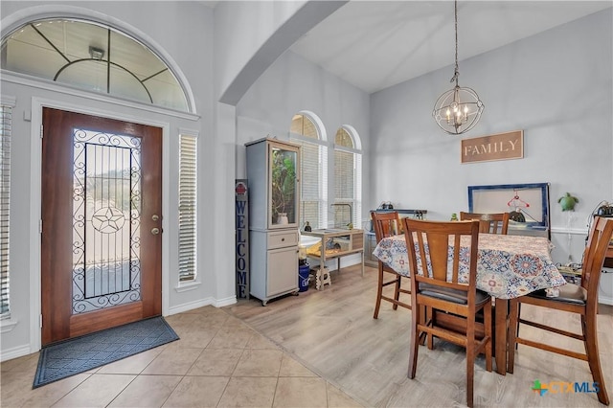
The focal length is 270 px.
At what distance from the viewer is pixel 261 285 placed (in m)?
3.26

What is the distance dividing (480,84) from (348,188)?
2725 millimetres

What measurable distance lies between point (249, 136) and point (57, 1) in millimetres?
2103

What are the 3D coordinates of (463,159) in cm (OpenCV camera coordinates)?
(259, -74, 446)

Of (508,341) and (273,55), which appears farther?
(273,55)

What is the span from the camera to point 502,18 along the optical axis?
3.50m

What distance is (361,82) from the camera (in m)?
5.28

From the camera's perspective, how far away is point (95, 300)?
2.54 m

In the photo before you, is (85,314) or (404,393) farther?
(85,314)

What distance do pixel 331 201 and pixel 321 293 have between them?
1.80 metres

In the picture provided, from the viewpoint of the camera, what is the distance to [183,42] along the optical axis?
3.04 metres

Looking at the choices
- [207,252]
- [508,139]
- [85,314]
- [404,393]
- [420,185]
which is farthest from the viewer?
[420,185]

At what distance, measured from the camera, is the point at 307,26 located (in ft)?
7.54

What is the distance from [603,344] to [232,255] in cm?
366

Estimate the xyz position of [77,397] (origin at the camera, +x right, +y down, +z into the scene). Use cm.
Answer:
(-146, 124, 172)

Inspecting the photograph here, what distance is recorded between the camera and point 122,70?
8.86 ft

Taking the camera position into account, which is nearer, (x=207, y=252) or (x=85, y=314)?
(x=85, y=314)

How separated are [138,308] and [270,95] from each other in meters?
3.18

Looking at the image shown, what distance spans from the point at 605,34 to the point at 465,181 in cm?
232

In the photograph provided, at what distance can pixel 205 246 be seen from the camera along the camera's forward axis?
3221 millimetres

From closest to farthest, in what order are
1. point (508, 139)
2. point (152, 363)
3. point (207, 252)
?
point (152, 363) → point (207, 252) → point (508, 139)

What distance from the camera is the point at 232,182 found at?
331 centimetres

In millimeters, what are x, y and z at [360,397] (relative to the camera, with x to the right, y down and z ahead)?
(346, 1242, 1729)
